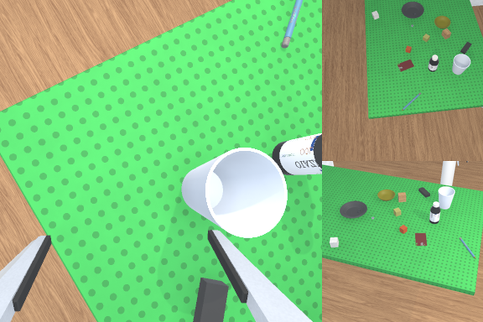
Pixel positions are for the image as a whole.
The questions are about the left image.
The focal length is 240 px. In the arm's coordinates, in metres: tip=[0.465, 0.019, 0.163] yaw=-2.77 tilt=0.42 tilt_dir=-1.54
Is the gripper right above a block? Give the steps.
Block: pixel (210, 301)
Where the gripper would land: (106, 203)
Error right in the picture ≈ 0.127 m
Error up in the picture ≈ -0.127 m
Picture right, in the arm's axes = (cos(yaw), sin(yaw)) = (cos(-2.77), sin(-2.77)) = (-0.932, -0.363)
Picture up, in the arm's axes = (-sin(yaw), cos(yaw)) = (0.363, -0.932)
Move = error right × picture right + error up × picture up = 0.127 × (-0.932, -0.363) + (-0.127) × (0.363, -0.932) = (-0.164, 0.072) m
New position = tip + move = (0.465, 0.019) + (-0.164, 0.072) = (0.301, 0.091) m
Length of the move = √((-0.164)² + 0.072²) = 0.179 m
Lined up (within 0.02 m)? 0.179 ≥ 0.02, so no
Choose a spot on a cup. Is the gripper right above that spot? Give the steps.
Cup: pixel (238, 192)
Where the gripper would land: (106, 203)
Error right in the picture ≈ 0.164 m
Error up in the picture ≈ 0.009 m
Picture right, in the arm's axes = (cos(yaw), sin(yaw)) = (cos(-2.77), sin(-2.77)) = (-0.932, -0.363)
Picture up, in the arm's axes = (-sin(yaw), cos(yaw)) = (0.363, -0.932)
Move = error right × picture right + error up × picture up = 0.164 × (-0.932, -0.363) + 0.009 × (0.363, -0.932) = (-0.150, -0.068) m
New position = tip + move = (0.465, 0.019) + (-0.150, -0.068) = (0.315, -0.049) m
Length of the move = √((-0.150)² + (-0.068)²) = 0.165 m
Lined up (within 0.02 m)? 0.165 ≥ 0.02, so no
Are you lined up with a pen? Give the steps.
Pen: pixel (292, 23)
Where the gripper would land: (106, 203)
Error right in the picture ≈ 0.290 m
Error up in the picture ≈ 0.262 m
Picture right, in the arm's axes = (cos(yaw), sin(yaw)) = (cos(-2.77), sin(-2.77)) = (-0.932, -0.363)
Picture up, in the arm's axes = (-sin(yaw), cos(yaw)) = (0.363, -0.932)
Move = error right × picture right + error up × picture up = 0.290 × (-0.932, -0.363) + 0.262 × (0.363, -0.932) = (-0.175, -0.349) m
New position = tip + move = (0.465, 0.019) + (-0.175, -0.349) = (0.290, -0.330) m
Length of the move = √((-0.175)² + (-0.349)²) = 0.390 m
Lined up (within 0.02 m)? 0.390 ≥ 0.02, so no
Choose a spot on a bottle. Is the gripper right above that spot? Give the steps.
Bottle: pixel (313, 154)
Where the gripper would land: (106, 203)
Error right in the picture ≈ 0.244 m
Error up in the picture ≈ 0.052 m
Picture right, in the arm's axes = (cos(yaw), sin(yaw)) = (cos(-2.77), sin(-2.77)) = (-0.932, -0.363)
Picture up, in the arm's axes = (-sin(yaw), cos(yaw)) = (0.363, -0.932)
Move = error right × picture right + error up × picture up = 0.244 × (-0.932, -0.363) + 0.052 × (0.363, -0.932) = (-0.209, -0.137) m
New position = tip + move = (0.465, 0.019) + (-0.209, -0.137) = (0.256, -0.118) m
Length of the move = √((-0.209)² + (-0.137)²) = 0.250 m
Lined up (within 0.02 m)? 0.250 ≥ 0.02, so no
